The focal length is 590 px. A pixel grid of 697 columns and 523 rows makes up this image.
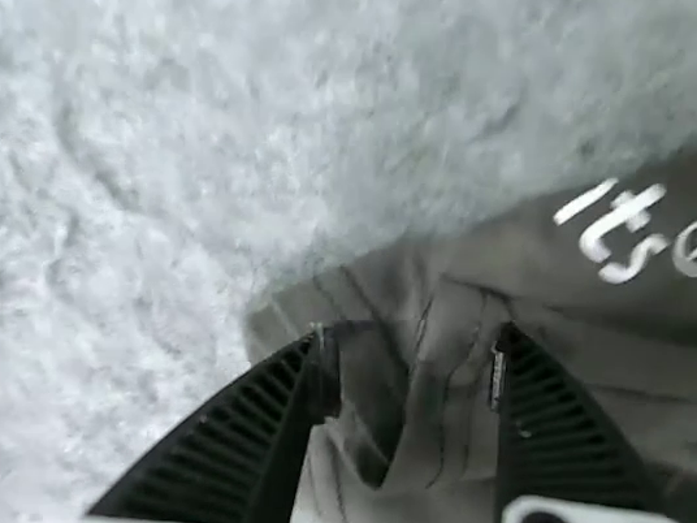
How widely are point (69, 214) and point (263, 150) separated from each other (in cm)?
5.2

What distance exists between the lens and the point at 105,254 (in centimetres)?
15.3

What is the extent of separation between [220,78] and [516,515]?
0.342 ft

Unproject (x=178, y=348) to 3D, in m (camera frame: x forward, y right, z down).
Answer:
(0.165, -0.047, 0.024)

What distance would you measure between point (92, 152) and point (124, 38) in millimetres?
28

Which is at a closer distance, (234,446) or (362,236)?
(234,446)

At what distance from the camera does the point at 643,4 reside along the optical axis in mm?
120

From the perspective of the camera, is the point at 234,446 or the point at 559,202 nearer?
the point at 234,446

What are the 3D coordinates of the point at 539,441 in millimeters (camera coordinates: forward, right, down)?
(93, 30, 28)

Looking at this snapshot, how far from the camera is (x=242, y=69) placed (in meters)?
0.130

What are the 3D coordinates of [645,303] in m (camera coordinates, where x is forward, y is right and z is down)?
(0.133, 0.067, 0.010)

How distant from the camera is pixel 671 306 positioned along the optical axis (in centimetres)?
13.2

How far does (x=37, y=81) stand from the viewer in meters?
0.133

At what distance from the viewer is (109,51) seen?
13.0 cm

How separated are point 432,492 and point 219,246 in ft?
0.268

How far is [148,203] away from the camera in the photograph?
0.146m

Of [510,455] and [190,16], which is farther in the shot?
[190,16]

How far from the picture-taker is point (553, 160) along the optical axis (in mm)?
136

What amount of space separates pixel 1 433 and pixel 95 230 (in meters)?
0.079

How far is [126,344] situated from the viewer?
6.50 inches

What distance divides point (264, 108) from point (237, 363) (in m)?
0.072
